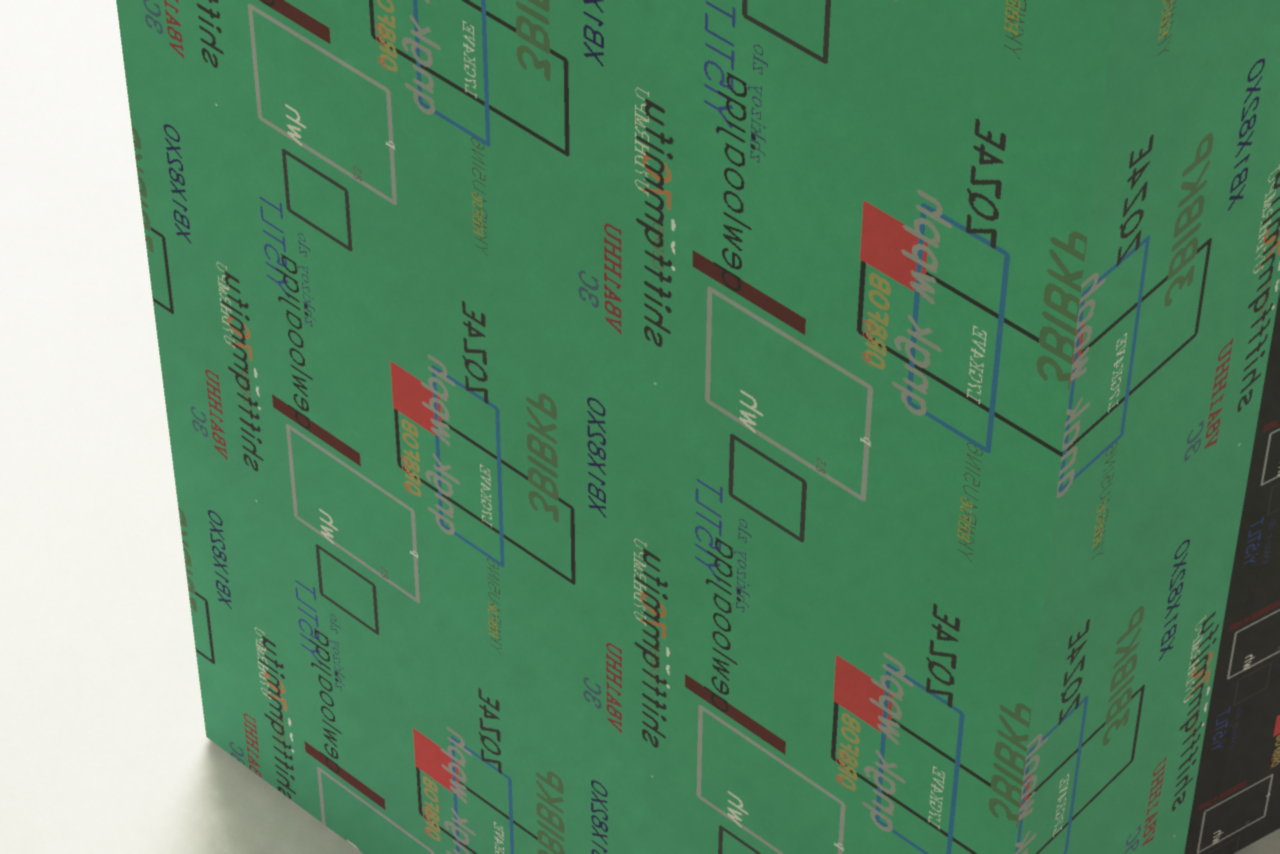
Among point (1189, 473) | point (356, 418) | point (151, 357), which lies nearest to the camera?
point (1189, 473)

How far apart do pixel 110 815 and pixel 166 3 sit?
200 mm

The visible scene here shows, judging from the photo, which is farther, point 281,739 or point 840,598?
point 281,739

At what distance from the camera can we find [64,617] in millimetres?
801

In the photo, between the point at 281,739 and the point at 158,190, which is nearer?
the point at 158,190

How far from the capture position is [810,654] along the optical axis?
0.606m

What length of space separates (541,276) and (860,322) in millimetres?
69

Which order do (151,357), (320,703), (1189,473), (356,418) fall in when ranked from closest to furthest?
(1189,473) → (356,418) → (320,703) → (151,357)

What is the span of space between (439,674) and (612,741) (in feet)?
0.145

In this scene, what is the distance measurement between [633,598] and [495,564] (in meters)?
0.035

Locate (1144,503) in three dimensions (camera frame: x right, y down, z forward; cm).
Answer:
(7.3, 1.1, 56.7)

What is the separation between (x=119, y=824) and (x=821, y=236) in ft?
0.904

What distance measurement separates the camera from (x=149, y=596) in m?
0.805

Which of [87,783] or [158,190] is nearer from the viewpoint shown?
[158,190]

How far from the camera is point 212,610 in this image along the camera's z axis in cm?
74.4

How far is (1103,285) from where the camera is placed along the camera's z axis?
0.516 metres

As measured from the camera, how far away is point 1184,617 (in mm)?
604

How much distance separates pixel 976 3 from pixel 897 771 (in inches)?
6.18

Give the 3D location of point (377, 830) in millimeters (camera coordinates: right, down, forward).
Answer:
(-50, 77, 748)

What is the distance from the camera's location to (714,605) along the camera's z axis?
0.618 m

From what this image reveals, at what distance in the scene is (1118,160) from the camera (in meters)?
0.499

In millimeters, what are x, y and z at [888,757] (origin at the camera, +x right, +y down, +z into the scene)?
(39, 51, 607)

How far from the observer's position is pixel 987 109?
19.81 inches
